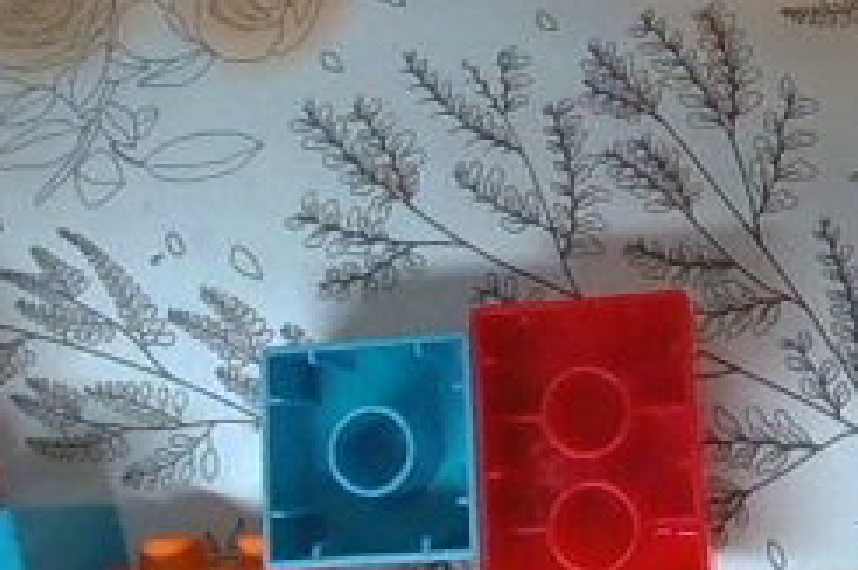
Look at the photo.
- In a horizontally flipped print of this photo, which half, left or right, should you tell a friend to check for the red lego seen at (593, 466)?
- left
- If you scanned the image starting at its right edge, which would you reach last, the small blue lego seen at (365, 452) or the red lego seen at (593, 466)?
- the small blue lego
